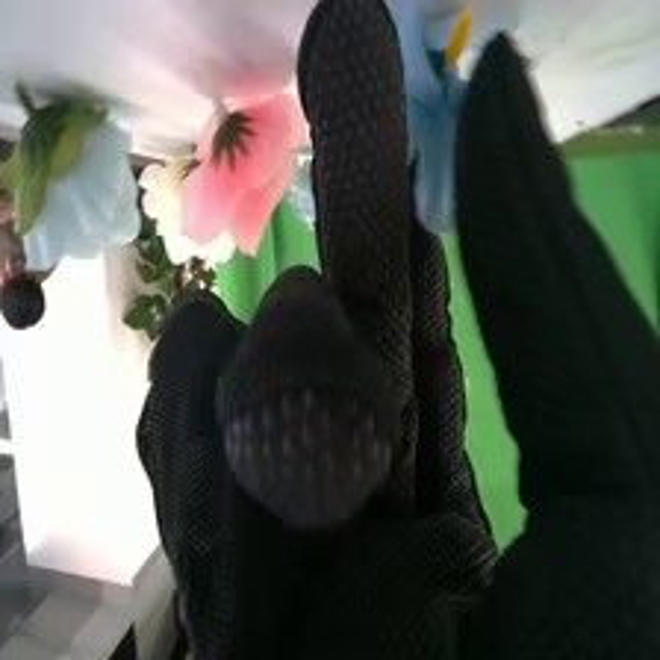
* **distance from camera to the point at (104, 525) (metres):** 2.79
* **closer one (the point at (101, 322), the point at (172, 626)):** point at (101, 322)
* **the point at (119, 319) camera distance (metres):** 2.70
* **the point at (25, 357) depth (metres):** 2.72
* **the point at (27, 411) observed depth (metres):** 2.76
